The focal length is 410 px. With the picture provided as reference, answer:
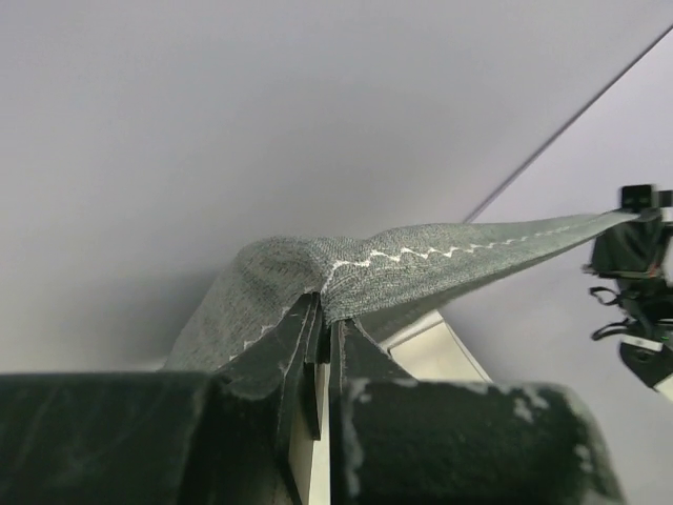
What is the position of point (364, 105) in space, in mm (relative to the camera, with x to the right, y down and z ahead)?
(20, -132, 359)

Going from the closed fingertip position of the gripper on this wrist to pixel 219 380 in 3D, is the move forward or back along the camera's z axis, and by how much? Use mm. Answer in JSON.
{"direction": "back", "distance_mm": 113}

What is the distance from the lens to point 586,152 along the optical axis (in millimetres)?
738

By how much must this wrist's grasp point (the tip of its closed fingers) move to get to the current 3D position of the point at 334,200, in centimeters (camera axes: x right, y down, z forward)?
(-0.2, -8.0, 32.2)

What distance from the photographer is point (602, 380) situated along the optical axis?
78.6cm

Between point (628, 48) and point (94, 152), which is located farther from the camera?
point (628, 48)

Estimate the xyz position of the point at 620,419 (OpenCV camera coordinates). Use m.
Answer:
(0.533, 0.310, 0.775)

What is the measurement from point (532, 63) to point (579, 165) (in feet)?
1.138

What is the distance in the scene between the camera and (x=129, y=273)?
0.356m

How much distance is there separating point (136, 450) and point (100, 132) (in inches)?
9.88

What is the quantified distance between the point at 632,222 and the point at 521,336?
45.8 centimetres

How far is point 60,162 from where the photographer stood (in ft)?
0.766

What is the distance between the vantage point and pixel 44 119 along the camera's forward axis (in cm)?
20.9

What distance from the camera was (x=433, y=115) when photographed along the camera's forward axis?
0.442m

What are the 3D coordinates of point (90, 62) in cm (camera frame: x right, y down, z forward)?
(-12.3, -9.5, 20.0)

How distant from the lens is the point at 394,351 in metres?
0.771

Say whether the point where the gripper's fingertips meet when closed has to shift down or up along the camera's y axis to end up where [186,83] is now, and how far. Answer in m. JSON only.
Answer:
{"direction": "up", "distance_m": 0.118}

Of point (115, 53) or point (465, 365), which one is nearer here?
point (115, 53)

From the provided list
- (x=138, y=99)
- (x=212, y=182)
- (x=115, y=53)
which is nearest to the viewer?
(x=115, y=53)

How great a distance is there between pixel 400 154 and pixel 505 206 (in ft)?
1.542

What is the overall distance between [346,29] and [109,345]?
387mm

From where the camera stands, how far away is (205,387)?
34 mm

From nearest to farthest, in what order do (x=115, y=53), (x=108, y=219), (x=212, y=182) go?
(x=115, y=53) < (x=108, y=219) < (x=212, y=182)

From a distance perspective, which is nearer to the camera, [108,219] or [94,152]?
[94,152]

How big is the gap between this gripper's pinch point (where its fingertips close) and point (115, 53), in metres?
0.168

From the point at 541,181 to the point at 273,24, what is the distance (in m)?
0.702

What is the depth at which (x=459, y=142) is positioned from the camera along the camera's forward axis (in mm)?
543
